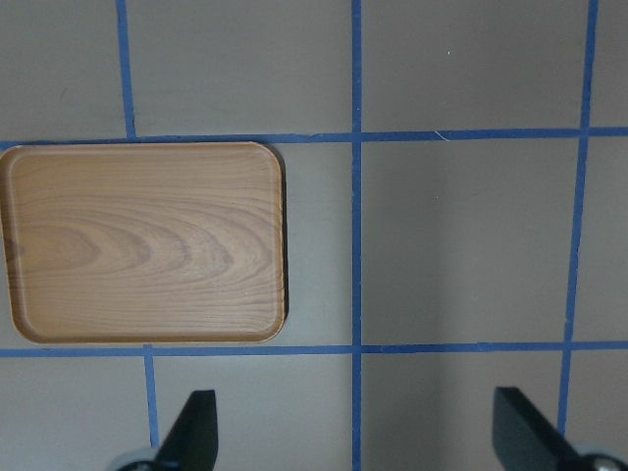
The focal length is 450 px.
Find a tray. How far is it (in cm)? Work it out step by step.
Position in the image: (138, 242)
Edge pixels: (141, 144), (143, 341)
Size in the image = √((143 − 141)² + (341 − 144)²) = 197 px
Actual size ≈ 22.4 cm
Distance = focal length × actual size / size in the image = 450 × 22.4 / 197 = 51.2 cm
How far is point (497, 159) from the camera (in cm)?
49.1
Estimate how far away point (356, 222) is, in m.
0.503
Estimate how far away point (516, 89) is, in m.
0.479
